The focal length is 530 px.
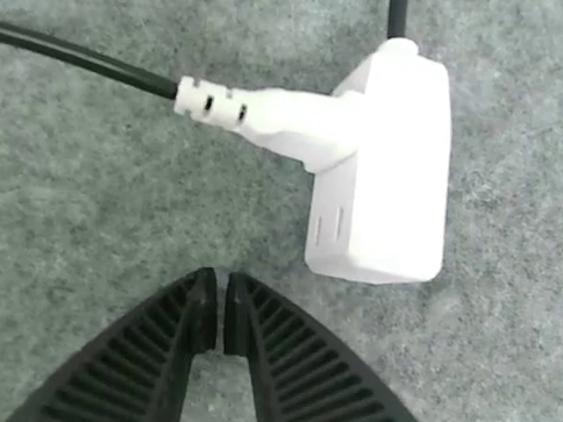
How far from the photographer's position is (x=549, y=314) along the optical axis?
0.152 meters

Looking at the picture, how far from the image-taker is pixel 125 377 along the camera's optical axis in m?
0.090

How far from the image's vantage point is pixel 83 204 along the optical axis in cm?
11.9

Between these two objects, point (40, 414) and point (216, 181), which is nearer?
point (40, 414)

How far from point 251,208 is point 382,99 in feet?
0.133

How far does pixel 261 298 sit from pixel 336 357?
0.076 ft

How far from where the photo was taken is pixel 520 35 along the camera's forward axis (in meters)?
0.158

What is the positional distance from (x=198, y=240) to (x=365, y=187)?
4.2 cm

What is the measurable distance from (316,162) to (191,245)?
36 millimetres

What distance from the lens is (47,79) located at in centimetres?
11.9

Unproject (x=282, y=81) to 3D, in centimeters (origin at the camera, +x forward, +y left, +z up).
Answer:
(13.6, 0.0, 3.3)

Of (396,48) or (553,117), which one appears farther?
(553,117)

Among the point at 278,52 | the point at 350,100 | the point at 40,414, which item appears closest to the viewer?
the point at 40,414

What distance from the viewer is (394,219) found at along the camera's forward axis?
0.111 m

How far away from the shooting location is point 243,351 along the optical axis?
11.2 centimetres

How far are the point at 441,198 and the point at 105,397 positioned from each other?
0.076 meters

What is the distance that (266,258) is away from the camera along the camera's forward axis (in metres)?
0.131

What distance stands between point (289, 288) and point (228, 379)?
26 mm

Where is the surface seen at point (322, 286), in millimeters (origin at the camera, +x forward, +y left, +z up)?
(134, -10, -19)

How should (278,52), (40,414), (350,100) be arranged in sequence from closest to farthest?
(40,414) < (350,100) < (278,52)

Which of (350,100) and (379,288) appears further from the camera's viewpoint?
(379,288)

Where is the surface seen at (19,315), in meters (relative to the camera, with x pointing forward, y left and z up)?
(0.114, 0.058, -0.023)

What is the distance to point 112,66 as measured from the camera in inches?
4.70
